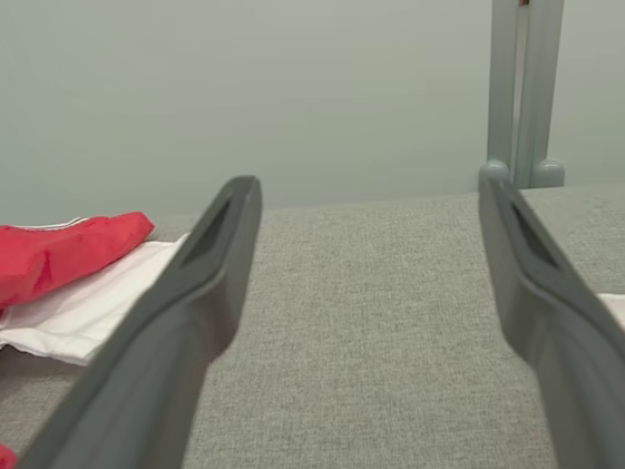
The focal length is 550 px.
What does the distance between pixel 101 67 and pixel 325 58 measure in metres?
0.267

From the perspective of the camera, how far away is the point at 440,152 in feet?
2.238

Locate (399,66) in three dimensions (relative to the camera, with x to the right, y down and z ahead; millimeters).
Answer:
(104, -201, 622)

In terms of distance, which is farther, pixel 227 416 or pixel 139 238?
pixel 139 238

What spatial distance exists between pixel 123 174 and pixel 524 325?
705 millimetres

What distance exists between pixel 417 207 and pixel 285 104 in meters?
0.322

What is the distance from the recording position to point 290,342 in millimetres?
283

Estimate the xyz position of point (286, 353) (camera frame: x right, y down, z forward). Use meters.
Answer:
(-0.011, 0.058, 0.277)

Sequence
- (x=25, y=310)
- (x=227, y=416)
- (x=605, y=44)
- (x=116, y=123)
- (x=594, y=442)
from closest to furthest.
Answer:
(x=594, y=442) → (x=227, y=416) → (x=25, y=310) → (x=605, y=44) → (x=116, y=123)

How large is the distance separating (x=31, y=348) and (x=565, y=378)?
0.867ft

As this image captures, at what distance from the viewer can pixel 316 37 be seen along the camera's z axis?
610 mm

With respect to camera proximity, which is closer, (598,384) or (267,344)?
(598,384)

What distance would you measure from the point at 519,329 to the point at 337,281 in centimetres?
23.7

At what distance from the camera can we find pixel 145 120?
0.680 metres

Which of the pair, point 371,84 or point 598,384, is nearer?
point 598,384

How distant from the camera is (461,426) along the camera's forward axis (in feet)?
0.753

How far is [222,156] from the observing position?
702 mm

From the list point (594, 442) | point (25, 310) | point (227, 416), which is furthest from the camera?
point (25, 310)

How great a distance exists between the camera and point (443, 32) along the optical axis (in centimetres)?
59.8

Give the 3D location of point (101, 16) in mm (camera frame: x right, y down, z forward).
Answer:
(-240, -250, 610)

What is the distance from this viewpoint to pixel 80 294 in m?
0.334

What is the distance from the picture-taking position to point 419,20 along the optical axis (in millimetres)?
591

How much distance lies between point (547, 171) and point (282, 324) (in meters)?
0.512
